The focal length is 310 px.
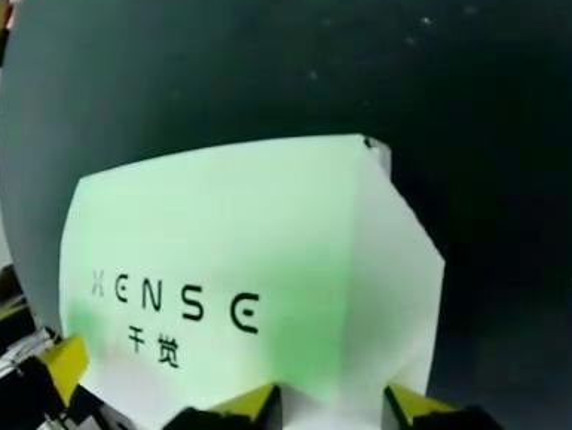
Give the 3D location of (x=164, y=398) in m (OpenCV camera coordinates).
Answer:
(-0.064, 0.086, 0.126)

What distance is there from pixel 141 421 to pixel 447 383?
0.590ft

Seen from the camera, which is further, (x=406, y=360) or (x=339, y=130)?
(x=339, y=130)

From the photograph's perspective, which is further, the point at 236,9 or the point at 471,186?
the point at 236,9

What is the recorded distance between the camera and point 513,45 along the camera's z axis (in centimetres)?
9.9

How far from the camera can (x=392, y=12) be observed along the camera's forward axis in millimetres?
121

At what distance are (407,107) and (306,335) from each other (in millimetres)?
106

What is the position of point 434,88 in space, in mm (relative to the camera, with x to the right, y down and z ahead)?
(63, -59, 120)

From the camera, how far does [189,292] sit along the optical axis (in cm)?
12.3

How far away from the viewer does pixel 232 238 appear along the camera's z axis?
11.7cm

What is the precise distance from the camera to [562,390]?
10.6 cm

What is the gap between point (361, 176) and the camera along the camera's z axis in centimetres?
10.1

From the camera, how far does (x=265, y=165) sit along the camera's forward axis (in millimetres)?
116

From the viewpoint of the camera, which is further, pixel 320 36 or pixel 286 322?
pixel 320 36

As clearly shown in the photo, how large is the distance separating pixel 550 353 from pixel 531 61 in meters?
0.151

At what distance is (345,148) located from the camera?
104mm

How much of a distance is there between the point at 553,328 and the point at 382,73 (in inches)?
6.08

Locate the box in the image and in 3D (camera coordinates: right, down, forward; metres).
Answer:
[247, 243], at (-0.014, 0.010, 0.114)
